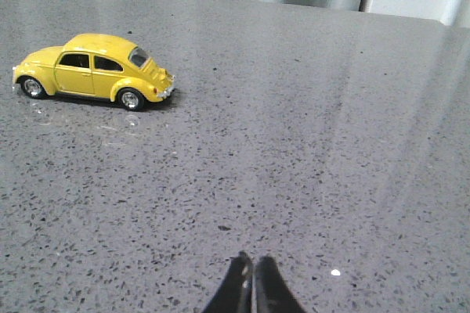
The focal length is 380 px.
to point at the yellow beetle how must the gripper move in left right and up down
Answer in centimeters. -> left 11 cm; up 5 cm
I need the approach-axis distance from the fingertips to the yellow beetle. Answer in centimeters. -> around 18 cm
